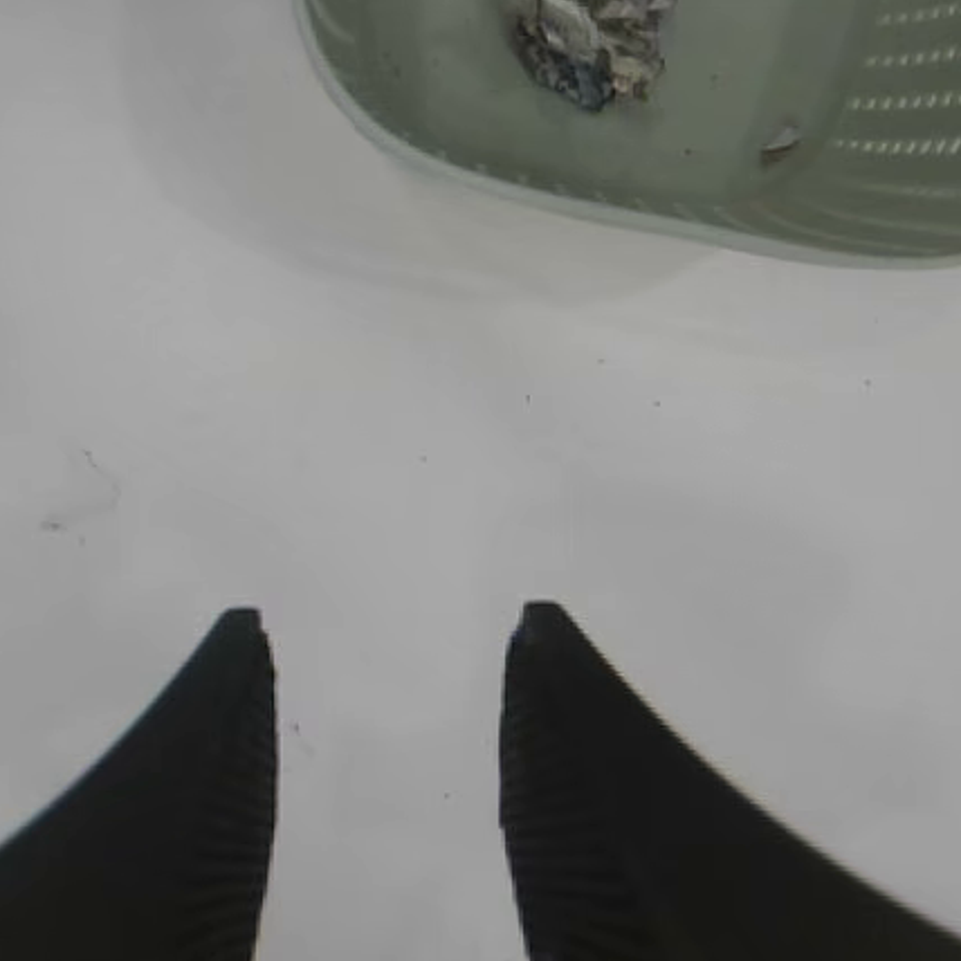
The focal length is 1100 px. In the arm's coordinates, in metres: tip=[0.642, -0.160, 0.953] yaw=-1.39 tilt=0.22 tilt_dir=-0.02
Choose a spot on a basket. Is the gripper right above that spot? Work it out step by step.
Basket: at (932, 43)
Where the gripper would land: (342, 373)
Error right in the picture ≈ 0.133 m
Error up in the picture ≈ 0.078 m
Picture right, in the arm's axes = (cos(yaw), sin(yaw)) = (cos(-1.39), sin(-1.39)) = (0.180, -0.984)
Picture up, in the arm's axes = (-sin(yaw), cos(yaw)) = (0.984, 0.180)
Move = error right * picture right + error up * picture up = 0.133 * (0.180, -0.984) + 0.078 * (0.984, 0.180) = (0.101, -0.117) m
New position = tip + move = (0.642, -0.160) + (0.101, -0.117) = (0.743, -0.277) m
Length of the move = sqrt(0.101^2 + (-0.117)^2) = 0.155 m
Lined up (within 0.02 m)? 0.155 >= 0.02, so no
